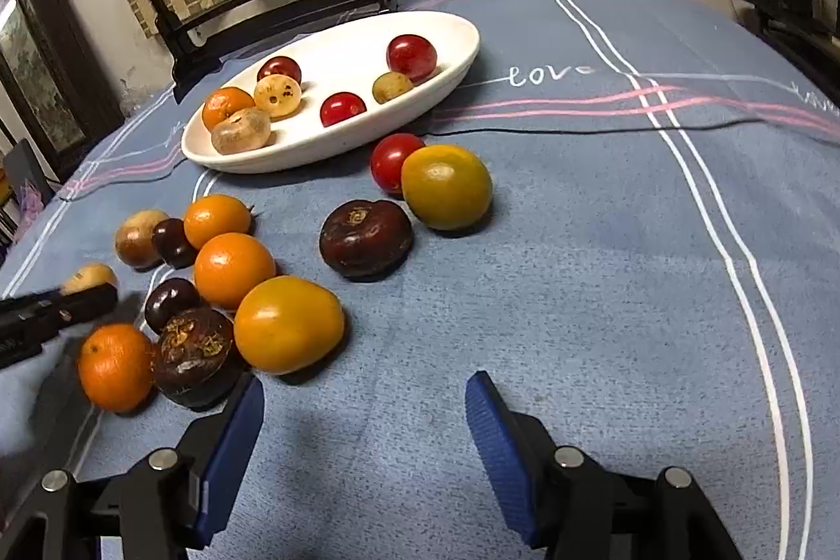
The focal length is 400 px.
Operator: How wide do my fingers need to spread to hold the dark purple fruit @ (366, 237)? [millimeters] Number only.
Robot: 40
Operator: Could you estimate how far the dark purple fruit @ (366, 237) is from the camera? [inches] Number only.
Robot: 6
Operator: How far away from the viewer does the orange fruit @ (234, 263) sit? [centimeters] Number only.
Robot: 17
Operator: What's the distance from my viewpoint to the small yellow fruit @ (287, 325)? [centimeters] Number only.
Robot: 14
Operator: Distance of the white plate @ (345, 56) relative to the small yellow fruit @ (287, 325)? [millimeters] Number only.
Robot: 324
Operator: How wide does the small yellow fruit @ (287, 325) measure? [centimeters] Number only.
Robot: 4
